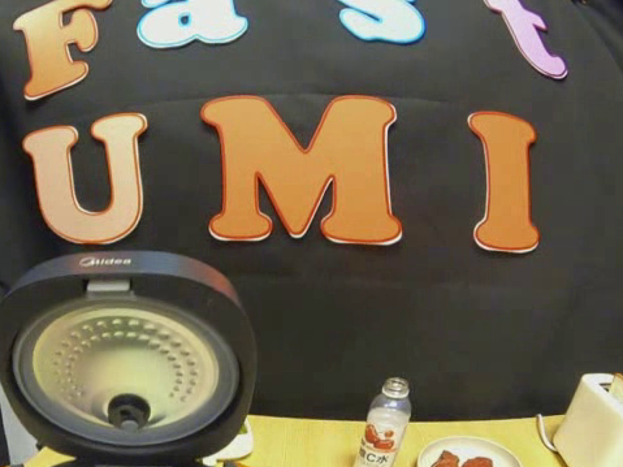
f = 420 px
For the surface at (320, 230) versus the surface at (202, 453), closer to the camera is the surface at (202, 453).
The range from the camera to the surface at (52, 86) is 0.830m.
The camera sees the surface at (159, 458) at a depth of 0.358m.
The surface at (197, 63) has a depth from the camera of 0.798m.
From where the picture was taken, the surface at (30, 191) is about 0.915m away.
